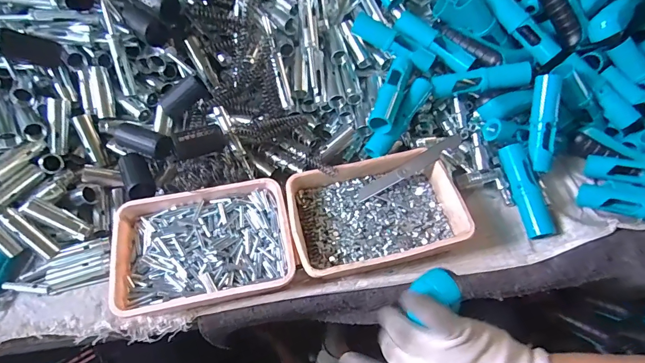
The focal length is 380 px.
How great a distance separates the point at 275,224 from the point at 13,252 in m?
0.304

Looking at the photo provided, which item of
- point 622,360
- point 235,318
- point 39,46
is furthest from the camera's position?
point 39,46

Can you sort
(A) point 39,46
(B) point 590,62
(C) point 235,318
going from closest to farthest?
(C) point 235,318 → (A) point 39,46 → (B) point 590,62

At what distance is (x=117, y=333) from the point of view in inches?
15.78

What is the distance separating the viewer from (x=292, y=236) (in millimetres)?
425

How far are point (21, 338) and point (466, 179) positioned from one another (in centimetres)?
55.7

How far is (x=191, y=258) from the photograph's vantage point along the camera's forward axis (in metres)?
0.427

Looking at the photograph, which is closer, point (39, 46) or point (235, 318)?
point (235, 318)

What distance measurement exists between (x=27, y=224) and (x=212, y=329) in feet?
0.804

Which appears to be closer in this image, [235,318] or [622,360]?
[622,360]

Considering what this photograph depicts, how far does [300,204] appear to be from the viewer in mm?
481

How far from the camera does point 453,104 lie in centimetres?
54.4

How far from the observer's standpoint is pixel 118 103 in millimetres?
507

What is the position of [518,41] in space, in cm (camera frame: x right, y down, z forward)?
(27.4, -19.5, 54.8)

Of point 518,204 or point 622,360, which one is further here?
point 518,204

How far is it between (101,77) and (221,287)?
0.325 m

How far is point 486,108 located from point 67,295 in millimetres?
573

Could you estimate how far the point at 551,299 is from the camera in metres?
0.681

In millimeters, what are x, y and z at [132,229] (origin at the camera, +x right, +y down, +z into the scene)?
(-231, 59, 447)

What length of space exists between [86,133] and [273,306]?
1.070ft

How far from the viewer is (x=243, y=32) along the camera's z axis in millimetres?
527

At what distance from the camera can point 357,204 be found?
0.488 m

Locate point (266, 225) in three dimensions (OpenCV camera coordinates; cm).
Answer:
(-6.9, 5.5, 45.5)
